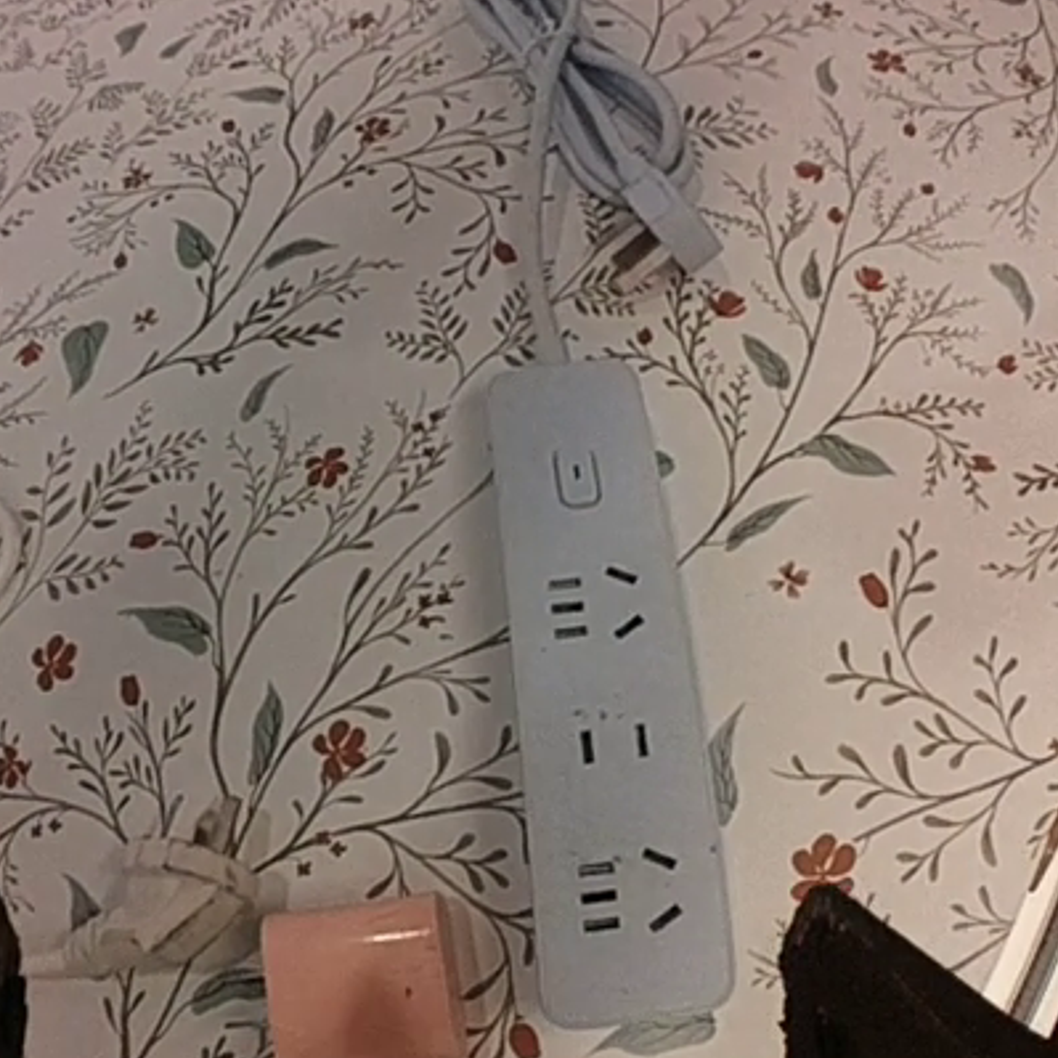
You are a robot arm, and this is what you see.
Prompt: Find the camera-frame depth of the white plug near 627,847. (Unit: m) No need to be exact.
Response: 0.19

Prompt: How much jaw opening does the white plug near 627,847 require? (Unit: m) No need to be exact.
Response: 0.04

